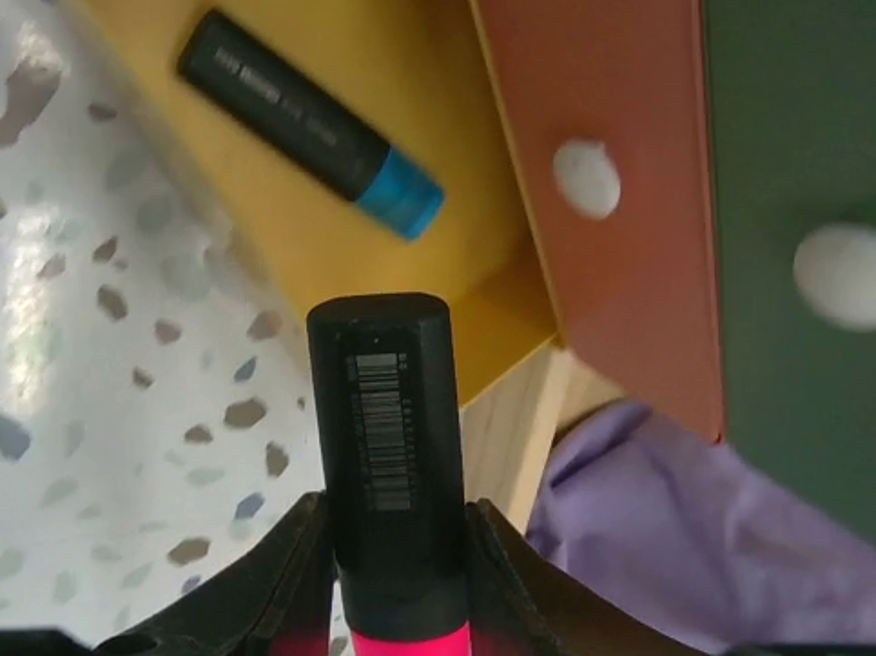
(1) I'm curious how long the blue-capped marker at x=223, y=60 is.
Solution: about 10.4 centimetres
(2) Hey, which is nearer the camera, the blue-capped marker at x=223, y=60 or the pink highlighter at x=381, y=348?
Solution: the pink highlighter
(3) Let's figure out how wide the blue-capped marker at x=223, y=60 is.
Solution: about 2.4 centimetres
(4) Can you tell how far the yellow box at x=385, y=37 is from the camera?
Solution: about 25.1 centimetres
